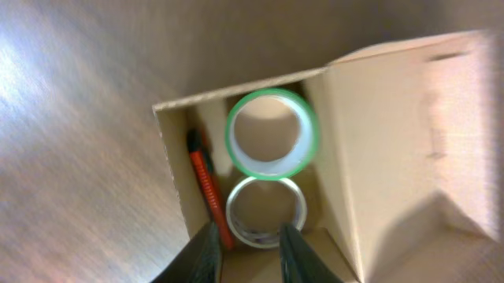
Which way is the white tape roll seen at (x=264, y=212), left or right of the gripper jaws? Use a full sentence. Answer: Horizontally, the white tape roll seen at (x=264, y=212) is offset from the gripper to the right.
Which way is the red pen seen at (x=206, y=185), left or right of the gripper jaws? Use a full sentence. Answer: Horizontally, the red pen seen at (x=206, y=185) is offset from the gripper to the left.
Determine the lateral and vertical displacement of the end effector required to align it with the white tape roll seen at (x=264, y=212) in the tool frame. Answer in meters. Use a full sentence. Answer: The gripper should go 0.018 meters to the right and 0.142 meters down.
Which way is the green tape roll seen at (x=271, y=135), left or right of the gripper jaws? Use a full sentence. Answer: Horizontally, the green tape roll seen at (x=271, y=135) is offset from the gripper to the right.
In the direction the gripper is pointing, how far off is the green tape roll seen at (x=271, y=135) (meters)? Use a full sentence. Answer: Along the tool axis, the green tape roll seen at (x=271, y=135) sits beyond the tool tip by 0.206 meters.
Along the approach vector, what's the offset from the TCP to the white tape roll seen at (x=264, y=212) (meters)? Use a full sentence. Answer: To be level with the white tape roll seen at (x=264, y=212), the gripper must still advance 0.180 meters.
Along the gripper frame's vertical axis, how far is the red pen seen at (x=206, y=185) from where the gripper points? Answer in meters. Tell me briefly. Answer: You'd move 0.091 meters down.
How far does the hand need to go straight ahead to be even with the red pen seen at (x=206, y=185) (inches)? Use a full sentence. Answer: Counting only the direction the gripper points, the red pen seen at (x=206, y=185) is ahead of the jaw tips by 6.5 inches.
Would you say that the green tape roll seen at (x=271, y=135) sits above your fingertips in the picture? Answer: Yes.
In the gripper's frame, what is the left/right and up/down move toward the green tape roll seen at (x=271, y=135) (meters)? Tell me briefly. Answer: It's 0.024 meters to the right and 0.049 meters down.
